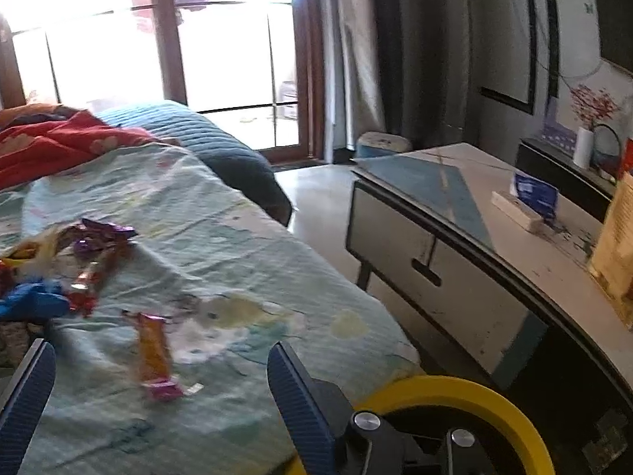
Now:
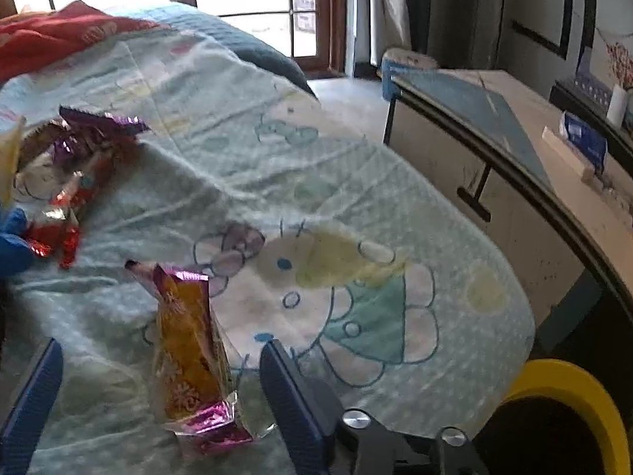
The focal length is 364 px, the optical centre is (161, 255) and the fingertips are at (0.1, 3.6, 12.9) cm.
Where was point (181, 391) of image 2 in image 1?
[147, 370]
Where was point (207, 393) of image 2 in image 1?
[160, 371]
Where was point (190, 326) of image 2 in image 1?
[153, 339]
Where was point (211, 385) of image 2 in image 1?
[162, 367]
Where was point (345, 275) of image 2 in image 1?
[248, 321]
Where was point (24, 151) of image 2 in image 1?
[57, 244]
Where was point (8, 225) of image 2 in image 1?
[52, 290]
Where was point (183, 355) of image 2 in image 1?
[148, 352]
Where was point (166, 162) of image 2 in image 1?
[148, 256]
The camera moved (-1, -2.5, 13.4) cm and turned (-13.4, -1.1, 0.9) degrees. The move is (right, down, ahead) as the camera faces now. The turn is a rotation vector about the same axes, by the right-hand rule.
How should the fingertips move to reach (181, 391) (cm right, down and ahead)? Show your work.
Match in image 1: (147, 370)
Lens distortion: small
With the camera's turn undone = (147, 370) rotated by (13.4, 1.1, -0.9) degrees = (156, 281)
Parallax in y = 281 - 391 = -110 px
Pixels from centre = 281 - 255 = 26 px
Depth = (focal length * move down - pixels from centre * move ahead) / parallax = (364 * (-2.5) - 26 * 13.4) / (-110) = (-910 - 348.4) / (-110) = -1258.4 / (-110) = 11.4 cm
Right of the camera ~ 0.7 cm
Down from the camera ~ 4.5 cm
From the fingertips = (right, down, depth) - fingertips = (0.7, 4.5, 11.4) - (0.1, 3.6, 12.9) = (0.6, 0.9, -1.5) cm
Between the fingers? yes
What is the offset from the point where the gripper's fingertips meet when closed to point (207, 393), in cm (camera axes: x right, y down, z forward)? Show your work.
Match in image 1: (160, 371)
Lens distortion: small
With the camera's turn undone = (160, 371) rotated by (13.4, 1.1, -0.9) degrees = (168, 282)
Parallax in y = 282 - 393 = -111 px
Pixels from centre = 282 - 255 = 27 px
Depth = (focal length * move down - pixels from centre * move ahead) / parallax = (364 * (-2.5) - 27 * 13.4) / (-111) = (-910 - 361.8) / (-111) = -1271.8 / (-111) = 11.5 cm
Right of the camera ~ 1.5 cm
Down from the camera ~ 4.6 cm
From the fingertips = (right, down, depth) - fingertips = (1.5, 4.6, 11.5) - (0.1, 3.6, 12.9) = (1.4, 1.0, -1.4) cm
Between the fingers? yes
